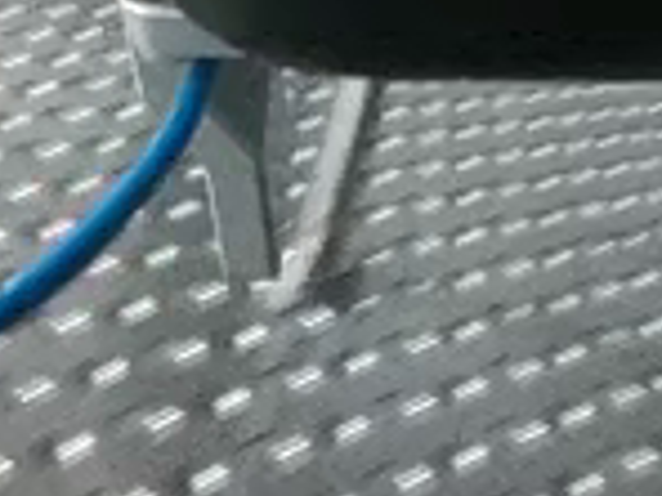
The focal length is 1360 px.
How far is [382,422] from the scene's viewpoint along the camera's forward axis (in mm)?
225

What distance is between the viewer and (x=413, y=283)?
268 millimetres

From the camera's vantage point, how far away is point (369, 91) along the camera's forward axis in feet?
0.81

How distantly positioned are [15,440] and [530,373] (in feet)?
0.32

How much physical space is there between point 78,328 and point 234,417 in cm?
3.3

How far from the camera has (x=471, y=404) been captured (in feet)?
0.77

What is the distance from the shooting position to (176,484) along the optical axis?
200 mm

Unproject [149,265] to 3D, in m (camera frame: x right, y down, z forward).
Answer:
(-0.033, 0.003, 0.252)

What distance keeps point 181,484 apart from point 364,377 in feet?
0.15

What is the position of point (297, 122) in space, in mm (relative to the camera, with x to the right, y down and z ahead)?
(-8, -30, 325)

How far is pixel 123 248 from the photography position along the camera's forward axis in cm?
25.5

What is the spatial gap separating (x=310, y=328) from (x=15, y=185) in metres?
0.07

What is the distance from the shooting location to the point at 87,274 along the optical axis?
0.24 m

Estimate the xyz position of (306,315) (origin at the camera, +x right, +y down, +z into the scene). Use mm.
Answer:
(-4, 12, 248)

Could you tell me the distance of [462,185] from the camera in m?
0.31

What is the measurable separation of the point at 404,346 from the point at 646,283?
0.07m

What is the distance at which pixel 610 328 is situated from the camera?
27.0cm

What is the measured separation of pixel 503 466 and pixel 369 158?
11.2cm
